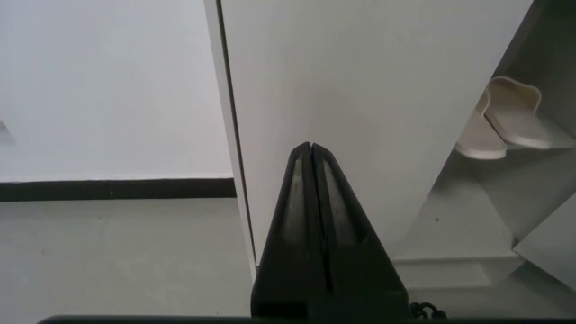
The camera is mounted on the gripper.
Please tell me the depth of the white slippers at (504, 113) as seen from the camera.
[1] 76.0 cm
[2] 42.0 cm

2

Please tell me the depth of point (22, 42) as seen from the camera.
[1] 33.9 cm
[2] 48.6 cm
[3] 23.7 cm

2

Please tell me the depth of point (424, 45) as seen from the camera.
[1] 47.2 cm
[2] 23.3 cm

2

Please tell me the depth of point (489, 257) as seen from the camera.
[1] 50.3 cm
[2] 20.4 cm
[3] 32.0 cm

1

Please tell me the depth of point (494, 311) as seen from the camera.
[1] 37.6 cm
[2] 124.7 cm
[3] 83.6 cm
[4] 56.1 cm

4

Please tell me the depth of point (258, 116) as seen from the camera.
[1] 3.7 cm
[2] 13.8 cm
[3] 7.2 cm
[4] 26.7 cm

4

